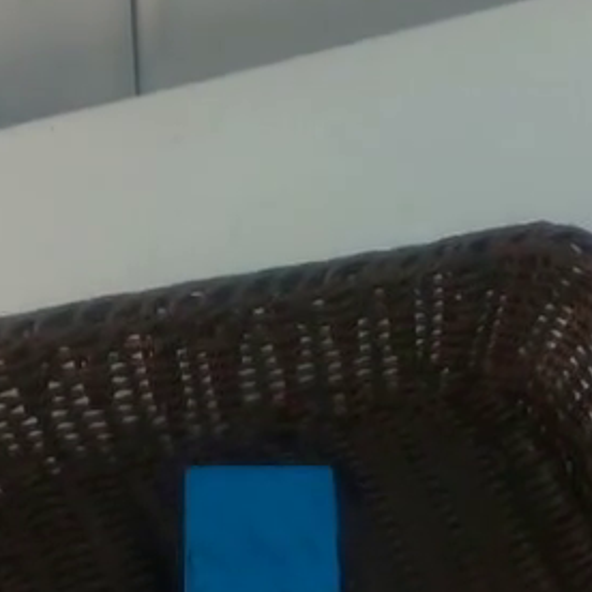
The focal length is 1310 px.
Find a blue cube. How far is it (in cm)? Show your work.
Pixel: (260, 526)
Endpoints: (183, 565), (337, 565)
Size in the image = 337 − 183 = 154 px
Physical size ≈ 4.9 cm
Depth = focal length × physical size ÷ size in the image = 1310 × 4.9 ÷ 154 = 41.7 cm
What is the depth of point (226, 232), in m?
0.58
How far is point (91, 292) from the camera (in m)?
0.55
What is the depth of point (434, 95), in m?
0.65
